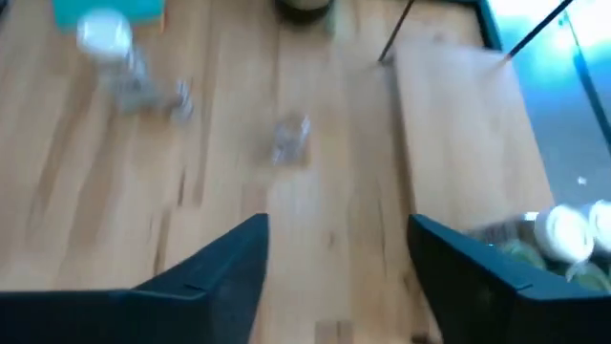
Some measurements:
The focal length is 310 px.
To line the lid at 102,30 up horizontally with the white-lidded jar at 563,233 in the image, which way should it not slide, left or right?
left
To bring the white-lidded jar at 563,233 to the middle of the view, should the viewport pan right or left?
right
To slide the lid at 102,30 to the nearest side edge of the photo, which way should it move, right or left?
left
